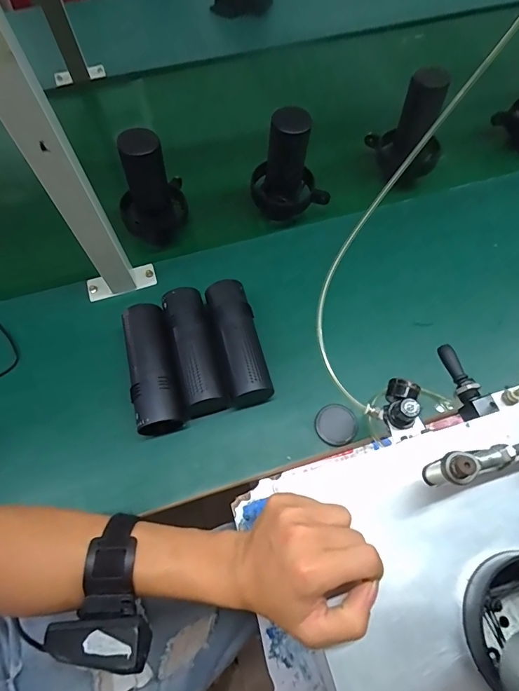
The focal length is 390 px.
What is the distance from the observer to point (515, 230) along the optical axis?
638 millimetres

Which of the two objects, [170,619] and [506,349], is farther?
[506,349]

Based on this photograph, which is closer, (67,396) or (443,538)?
(443,538)

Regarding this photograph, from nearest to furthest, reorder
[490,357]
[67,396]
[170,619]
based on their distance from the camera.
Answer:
1. [170,619]
2. [67,396]
3. [490,357]

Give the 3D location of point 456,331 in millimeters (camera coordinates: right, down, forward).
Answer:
(281, -19, 554)

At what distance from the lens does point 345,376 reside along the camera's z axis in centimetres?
55.2

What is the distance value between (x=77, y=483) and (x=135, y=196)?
0.410 metres

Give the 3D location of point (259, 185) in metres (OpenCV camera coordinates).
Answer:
(0.001, -0.258, 0.628)

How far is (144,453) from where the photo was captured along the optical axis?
491 mm

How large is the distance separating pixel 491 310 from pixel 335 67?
89.6cm

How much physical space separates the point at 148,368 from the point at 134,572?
234 mm

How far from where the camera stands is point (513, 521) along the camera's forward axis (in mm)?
315

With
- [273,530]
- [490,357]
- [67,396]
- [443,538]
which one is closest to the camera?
[273,530]

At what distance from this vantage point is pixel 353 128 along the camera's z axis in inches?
47.91

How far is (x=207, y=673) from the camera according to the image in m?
0.427

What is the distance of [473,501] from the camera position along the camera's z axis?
0.318m

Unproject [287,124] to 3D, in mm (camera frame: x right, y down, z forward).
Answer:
(36, -289, 510)

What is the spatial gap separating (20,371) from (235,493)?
1.087 feet

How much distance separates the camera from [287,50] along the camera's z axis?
1.015m

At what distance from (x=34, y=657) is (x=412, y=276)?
2.013ft

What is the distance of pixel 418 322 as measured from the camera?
0.555 m

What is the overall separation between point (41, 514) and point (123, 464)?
176 millimetres
